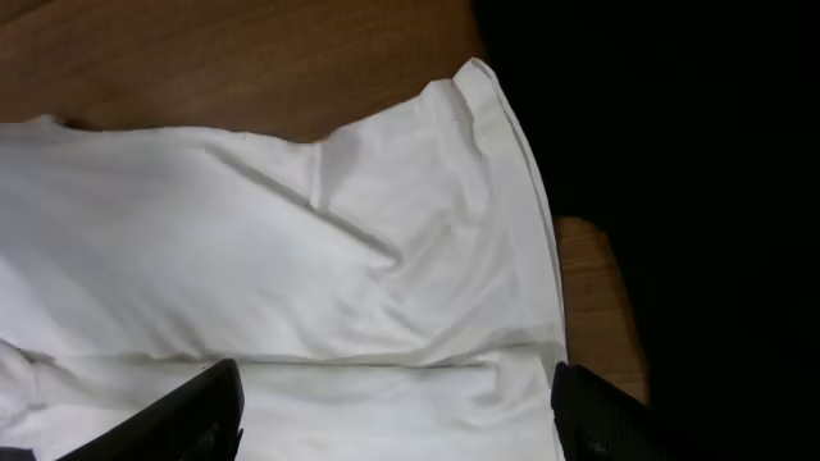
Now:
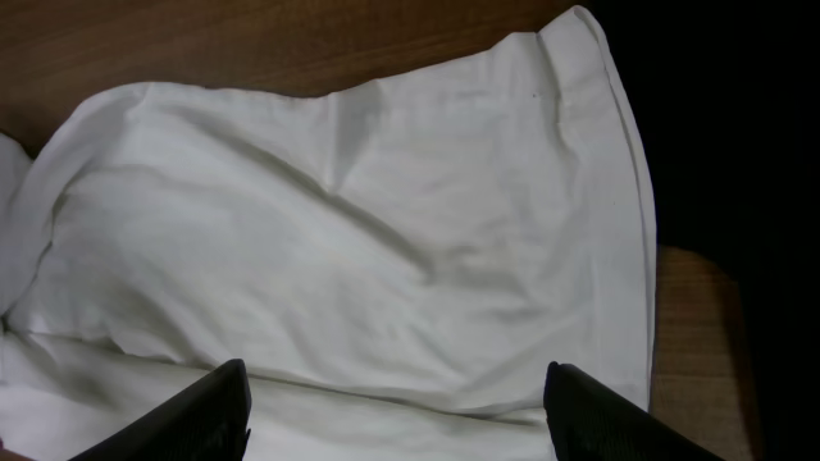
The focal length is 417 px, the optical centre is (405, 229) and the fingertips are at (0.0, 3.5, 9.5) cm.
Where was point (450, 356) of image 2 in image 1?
[414, 324]
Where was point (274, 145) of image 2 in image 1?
[276, 173]
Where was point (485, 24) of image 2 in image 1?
[417, 74]
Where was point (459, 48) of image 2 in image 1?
[399, 95]
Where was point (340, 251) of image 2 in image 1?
[329, 253]
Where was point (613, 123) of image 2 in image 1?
[507, 132]
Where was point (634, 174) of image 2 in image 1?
[527, 167]
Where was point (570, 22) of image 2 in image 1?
[470, 69]
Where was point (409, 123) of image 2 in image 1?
[372, 152]
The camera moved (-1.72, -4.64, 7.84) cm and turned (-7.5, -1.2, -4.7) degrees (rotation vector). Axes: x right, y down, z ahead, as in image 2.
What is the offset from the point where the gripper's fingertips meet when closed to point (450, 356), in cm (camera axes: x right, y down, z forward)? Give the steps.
Match in image 1: (414, 324)
Lens distortion: small
Without the rotation = (414, 324) rotated by (7.5, 1.2, 4.7) degrees = (417, 269)
Parallax in y = 269 − 356 = -87 px
Pixels from centre = 269 − 229 = 40 px
Depth = (focal length × move down − pixels from centre × move ahead) / parallax = (417 × (-4.64) − 40 × 7.84) / (-87) = (-1934.88 − 313.6) / (-87) = -2248.48 / (-87) = 25.8 cm
Right of the camera = (x − centre x) × depth / focal length = (450 − 405) × 25.8 / 417 = 2.8 cm
Down from the camera = (y − centre y) × depth / focal length = (356 − 229) × 25.8 / 417 = 7.9 cm
Offset = (right, down, depth) − fingertips = (2.8, 7.9, 25.8) − (0.0, 3.5, 9.5) = (2.8, 4.4, 16.3) cm
Between the fingers? no
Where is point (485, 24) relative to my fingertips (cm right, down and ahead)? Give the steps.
Match in image 1: (417, 74)
Lens distortion: small
Without the rotation = (417, 74) rotated by (7.5, 1.2, 4.7) degrees = (443, 10)
Parallax in x = 443 − 485 = -42 px
Pixels from centre = 443 − 405 = 38 px
Depth = (focal length × move right − pixels from centre × move ahead) / parallax = (417 × (-1.72) − 38 × 7.84) / (-42) = (-717.24 − 297.92) / (-42) = -1015.16 / (-42) = 24.2 cm
Right of the camera ≈ 4.7 cm
Down from the camera ≈ -12.1 cm
Offset = (right, down, depth) − fingertips = (4.7, -12.1, 24.2) − (0.0, 3.5, 9.5) = (4.7, -15.6, 14.7) cm
Between the fingers? no
